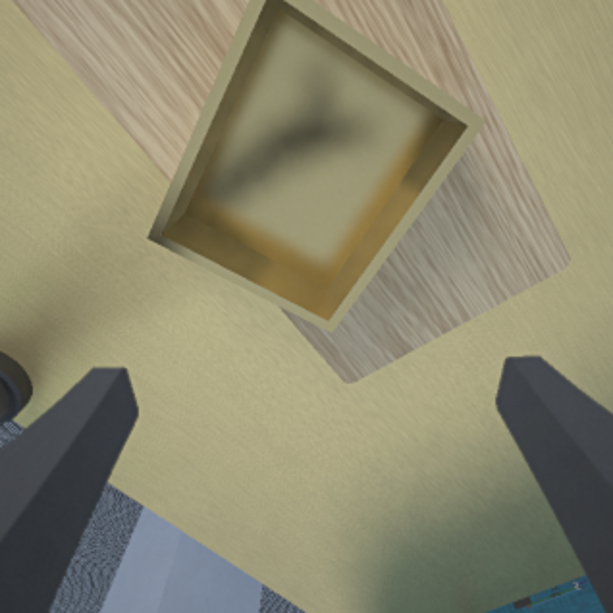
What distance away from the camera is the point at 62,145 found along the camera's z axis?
302 millimetres

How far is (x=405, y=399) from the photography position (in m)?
0.420

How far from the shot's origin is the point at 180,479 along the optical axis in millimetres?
491

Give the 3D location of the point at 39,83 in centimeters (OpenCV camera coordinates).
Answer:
(-19.6, -16.4, 28.0)

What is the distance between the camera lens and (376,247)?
285 millimetres

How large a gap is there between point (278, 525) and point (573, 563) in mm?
392

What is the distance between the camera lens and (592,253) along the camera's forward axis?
0.334 metres

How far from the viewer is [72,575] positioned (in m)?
2.049

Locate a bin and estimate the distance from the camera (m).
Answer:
(307, 159), 0.298 m

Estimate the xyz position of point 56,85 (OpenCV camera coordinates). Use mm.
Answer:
(-183, -163, 281)

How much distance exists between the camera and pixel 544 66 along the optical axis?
0.872ft

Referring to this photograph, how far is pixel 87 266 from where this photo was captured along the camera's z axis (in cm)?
35.4
